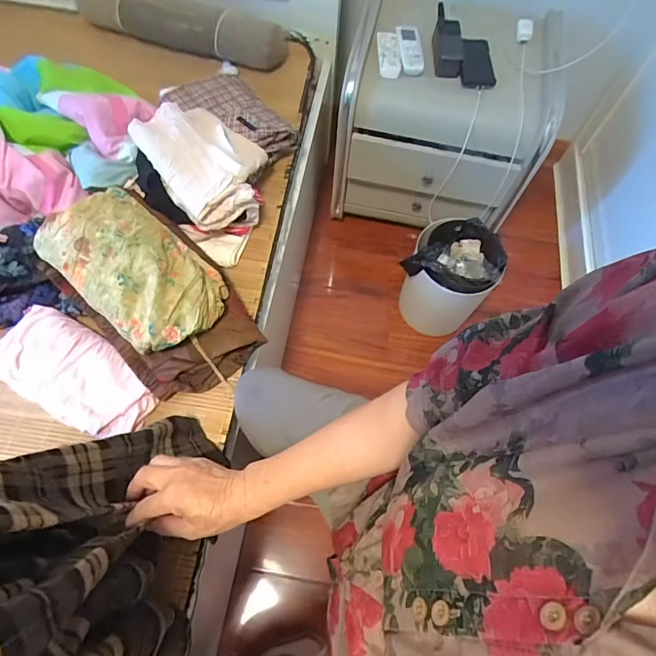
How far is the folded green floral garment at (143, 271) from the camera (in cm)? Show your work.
Opposite edges: (73, 204), (207, 330)
Physical size ≈ 27.7 cm
Size in the image = sqrt((207 - 73)^2 + (330 - 204)^2) = 184 px
Focal length ≈ 430 px
Distance from the camera = focal length * physical size / size in the image = 430 * 27.7 / 184 = 64.7 cm
